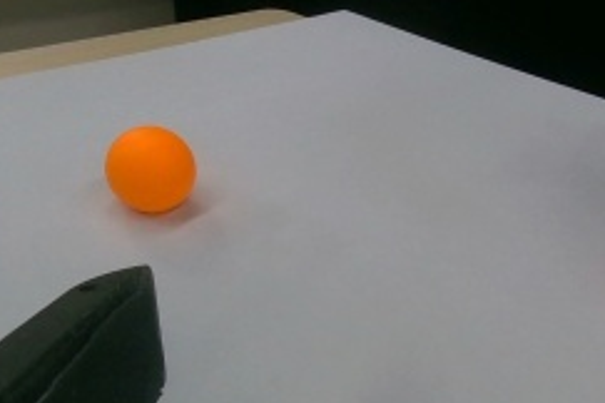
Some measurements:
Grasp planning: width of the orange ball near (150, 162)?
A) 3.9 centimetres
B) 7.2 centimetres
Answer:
A) 3.9 centimetres
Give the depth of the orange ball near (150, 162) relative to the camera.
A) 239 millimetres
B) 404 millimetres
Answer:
A) 239 millimetres
